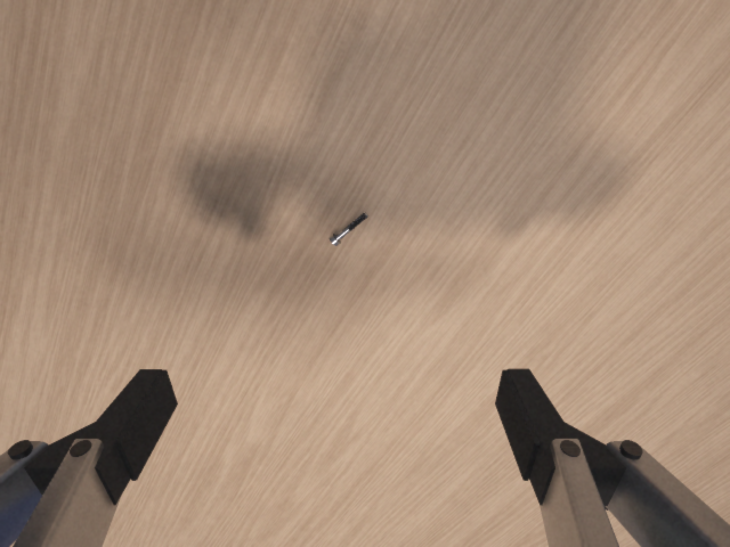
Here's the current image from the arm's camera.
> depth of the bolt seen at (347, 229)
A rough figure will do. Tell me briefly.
Depth: 18 centimetres.
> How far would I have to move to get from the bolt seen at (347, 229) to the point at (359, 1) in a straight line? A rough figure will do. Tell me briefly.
Close to 9 centimetres.
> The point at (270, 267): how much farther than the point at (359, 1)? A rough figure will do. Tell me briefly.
Looks like 5 centimetres.
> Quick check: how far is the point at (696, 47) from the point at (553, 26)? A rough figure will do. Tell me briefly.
roughly 6 centimetres
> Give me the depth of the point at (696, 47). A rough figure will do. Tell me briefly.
Roughly 15 centimetres from the viewpoint.
